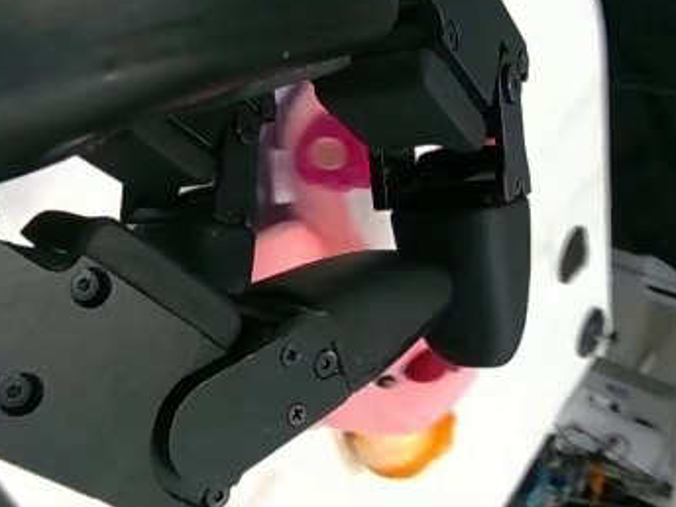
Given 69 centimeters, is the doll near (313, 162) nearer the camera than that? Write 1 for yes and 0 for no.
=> 1
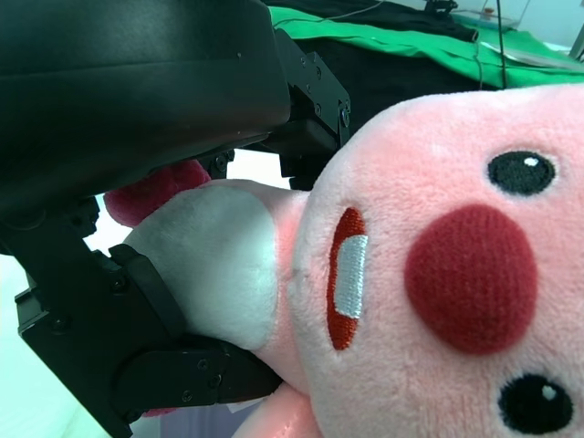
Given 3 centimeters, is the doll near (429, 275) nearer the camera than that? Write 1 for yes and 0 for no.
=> 0
